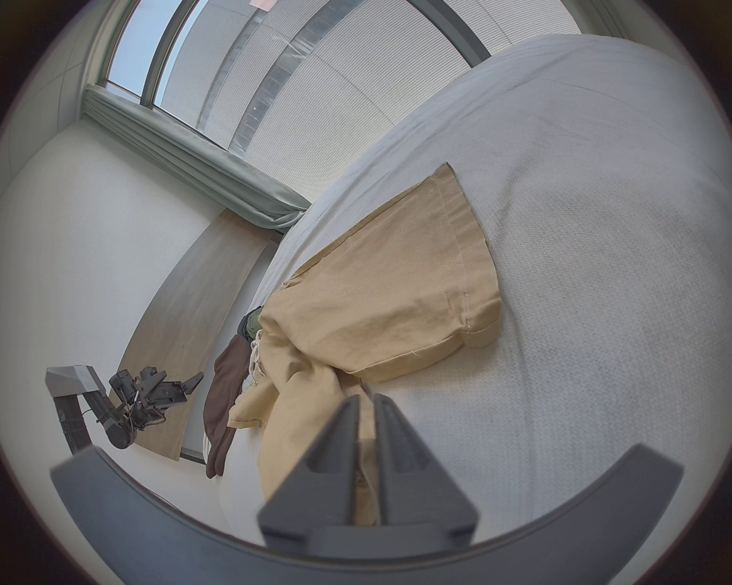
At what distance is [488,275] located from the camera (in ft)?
0.342

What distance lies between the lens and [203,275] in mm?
894

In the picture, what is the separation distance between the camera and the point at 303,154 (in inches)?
40.40

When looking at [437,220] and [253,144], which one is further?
[253,144]

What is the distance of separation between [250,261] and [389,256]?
3.916ft

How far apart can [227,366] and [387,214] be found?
0.587 metres

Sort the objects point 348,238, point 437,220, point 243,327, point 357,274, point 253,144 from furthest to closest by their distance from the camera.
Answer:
point 253,144, point 243,327, point 348,238, point 357,274, point 437,220

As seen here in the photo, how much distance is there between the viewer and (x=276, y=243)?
4.413ft

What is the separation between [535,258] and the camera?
9.9 cm

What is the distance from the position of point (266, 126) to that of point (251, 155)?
21.7 cm

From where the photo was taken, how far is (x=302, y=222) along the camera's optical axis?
1.049m

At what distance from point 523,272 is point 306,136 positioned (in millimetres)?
1312

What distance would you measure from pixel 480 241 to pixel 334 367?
16.0cm

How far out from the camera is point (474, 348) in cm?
10.7

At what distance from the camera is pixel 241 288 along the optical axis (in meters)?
1.052

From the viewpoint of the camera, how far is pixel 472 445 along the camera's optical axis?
81mm

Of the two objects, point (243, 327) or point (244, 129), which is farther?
point (244, 129)

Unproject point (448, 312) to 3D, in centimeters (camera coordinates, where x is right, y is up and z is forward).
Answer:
(4.6, -1.1, 10.5)

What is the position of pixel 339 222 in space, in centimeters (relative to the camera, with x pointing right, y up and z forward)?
(-6.5, 16.8, 45.6)

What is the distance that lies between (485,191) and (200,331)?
45.71 inches

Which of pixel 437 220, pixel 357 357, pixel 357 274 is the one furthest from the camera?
pixel 357 274

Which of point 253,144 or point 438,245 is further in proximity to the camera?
point 253,144

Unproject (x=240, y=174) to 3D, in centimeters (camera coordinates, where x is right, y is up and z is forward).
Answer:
(-76.9, 72.5, 97.4)
